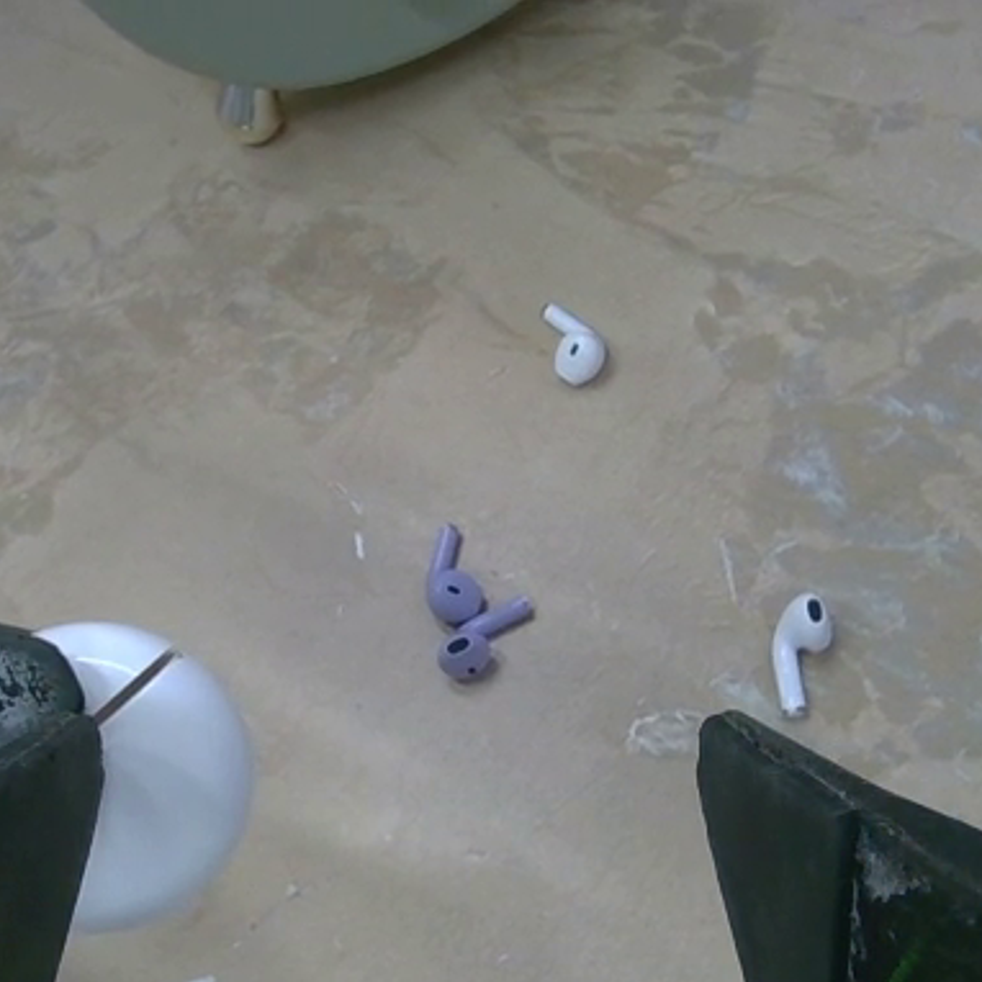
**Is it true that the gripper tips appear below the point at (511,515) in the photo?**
yes

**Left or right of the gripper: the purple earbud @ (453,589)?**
right

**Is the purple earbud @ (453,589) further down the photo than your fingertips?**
no

